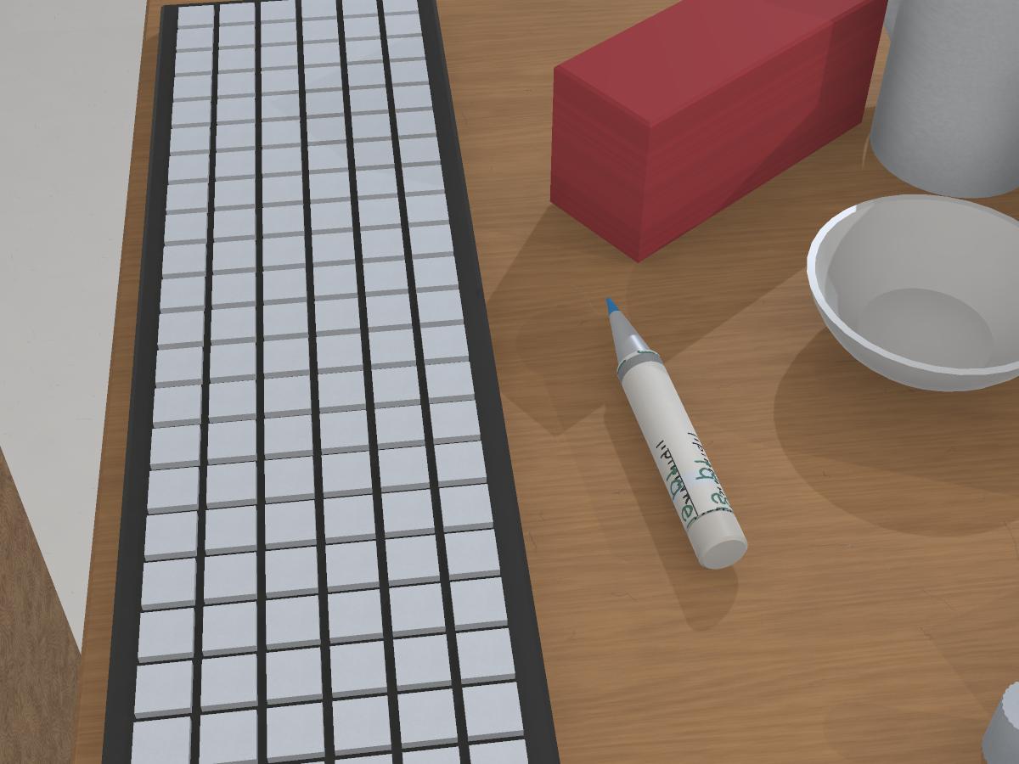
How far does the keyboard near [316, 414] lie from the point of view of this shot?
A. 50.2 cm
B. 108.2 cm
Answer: A.
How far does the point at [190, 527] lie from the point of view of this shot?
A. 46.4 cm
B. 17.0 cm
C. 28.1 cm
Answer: A.
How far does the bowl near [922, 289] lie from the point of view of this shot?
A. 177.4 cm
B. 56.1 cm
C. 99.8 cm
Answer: B.
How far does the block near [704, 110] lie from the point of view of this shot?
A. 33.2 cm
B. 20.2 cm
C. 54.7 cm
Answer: C.
